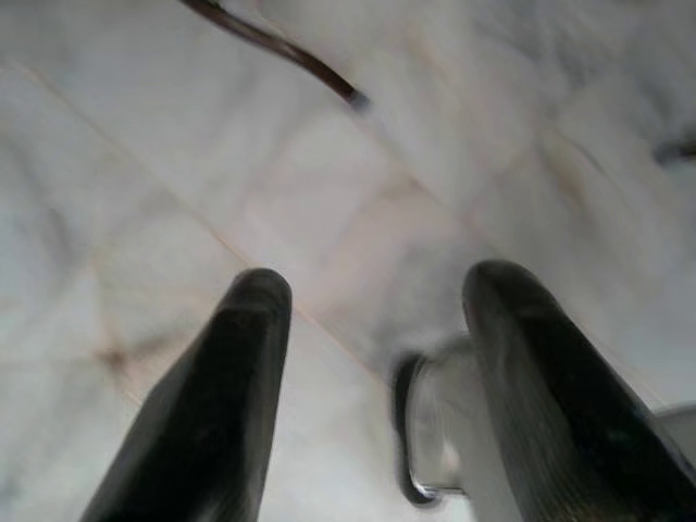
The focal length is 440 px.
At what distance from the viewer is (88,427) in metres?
0.589

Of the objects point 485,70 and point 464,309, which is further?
point 485,70

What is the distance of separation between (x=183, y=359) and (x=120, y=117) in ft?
2.684

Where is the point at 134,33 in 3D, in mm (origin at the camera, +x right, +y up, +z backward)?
(-403, 420, -811)

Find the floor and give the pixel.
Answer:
(163, 163)

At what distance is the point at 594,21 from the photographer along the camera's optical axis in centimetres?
82.4

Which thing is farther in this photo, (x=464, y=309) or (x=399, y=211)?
(x=399, y=211)

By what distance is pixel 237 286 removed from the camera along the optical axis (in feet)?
0.288

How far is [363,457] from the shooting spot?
594 mm

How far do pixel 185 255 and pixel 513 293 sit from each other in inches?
23.44

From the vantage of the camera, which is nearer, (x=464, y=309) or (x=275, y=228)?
(x=464, y=309)

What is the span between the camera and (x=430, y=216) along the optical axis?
24.97 inches

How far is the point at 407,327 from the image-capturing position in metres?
0.615

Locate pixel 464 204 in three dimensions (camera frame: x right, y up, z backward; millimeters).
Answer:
(165, 80, -644)

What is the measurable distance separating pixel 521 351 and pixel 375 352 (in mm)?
552

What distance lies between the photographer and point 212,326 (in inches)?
2.77

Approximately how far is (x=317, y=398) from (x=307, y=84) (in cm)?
45.8

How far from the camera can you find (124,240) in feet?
2.035
